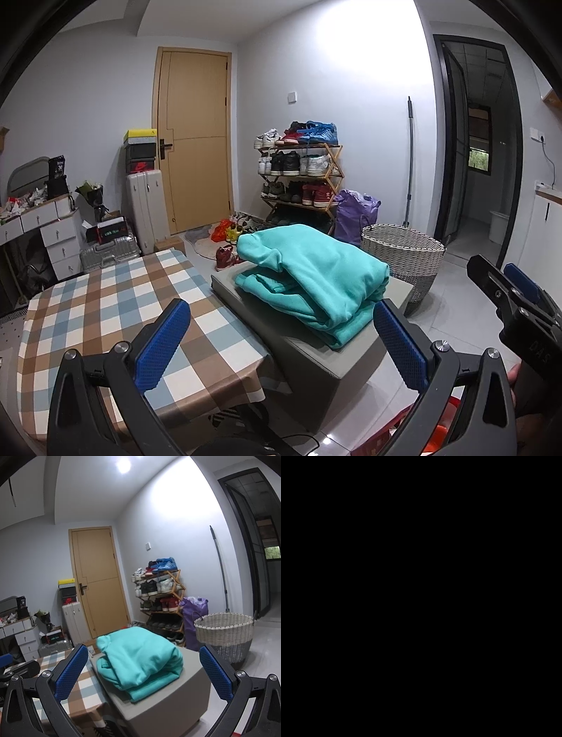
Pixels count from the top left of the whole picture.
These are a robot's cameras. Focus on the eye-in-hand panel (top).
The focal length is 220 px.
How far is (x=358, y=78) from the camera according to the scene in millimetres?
1340

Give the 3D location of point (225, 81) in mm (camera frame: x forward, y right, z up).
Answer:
(2071, -686, 1964)

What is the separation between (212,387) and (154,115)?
229.2cm

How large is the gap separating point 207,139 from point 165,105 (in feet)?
2.11

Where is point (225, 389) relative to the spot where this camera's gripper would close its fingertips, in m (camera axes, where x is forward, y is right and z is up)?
(0.103, -0.075, -0.168)

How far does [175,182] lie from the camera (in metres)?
1.98

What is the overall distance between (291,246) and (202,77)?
2565 millimetres

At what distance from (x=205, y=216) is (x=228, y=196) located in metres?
0.39

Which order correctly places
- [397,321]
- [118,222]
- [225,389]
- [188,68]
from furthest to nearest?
1. [188,68]
2. [118,222]
3. [225,389]
4. [397,321]

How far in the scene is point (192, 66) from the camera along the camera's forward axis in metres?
1.68

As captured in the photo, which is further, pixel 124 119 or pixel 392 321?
pixel 124 119

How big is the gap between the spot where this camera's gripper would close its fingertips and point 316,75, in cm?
216.8

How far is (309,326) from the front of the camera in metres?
0.27

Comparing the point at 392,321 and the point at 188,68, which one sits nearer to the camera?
the point at 392,321

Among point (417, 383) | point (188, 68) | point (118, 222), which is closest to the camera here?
point (417, 383)

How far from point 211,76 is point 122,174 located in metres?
1.51

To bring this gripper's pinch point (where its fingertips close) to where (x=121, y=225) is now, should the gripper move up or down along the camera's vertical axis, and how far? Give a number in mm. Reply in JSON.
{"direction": "up", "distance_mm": 126}

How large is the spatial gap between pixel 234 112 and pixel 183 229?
61.13 inches

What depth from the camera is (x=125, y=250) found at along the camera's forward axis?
43.65 inches

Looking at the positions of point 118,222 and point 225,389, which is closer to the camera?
point 225,389

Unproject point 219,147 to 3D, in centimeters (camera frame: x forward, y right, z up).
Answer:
(226.8, -72.4, 106.5)

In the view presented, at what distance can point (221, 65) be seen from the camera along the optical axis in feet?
6.36

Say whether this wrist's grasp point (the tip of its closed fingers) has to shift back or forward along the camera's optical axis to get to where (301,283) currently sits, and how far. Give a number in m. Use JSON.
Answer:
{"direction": "forward", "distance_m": 0.153}

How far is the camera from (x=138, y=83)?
4.357 ft

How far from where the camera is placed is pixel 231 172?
249.2 centimetres

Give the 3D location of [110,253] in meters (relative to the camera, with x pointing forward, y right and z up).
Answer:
(1.039, -1.074, -0.082)

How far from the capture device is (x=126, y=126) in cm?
140.6
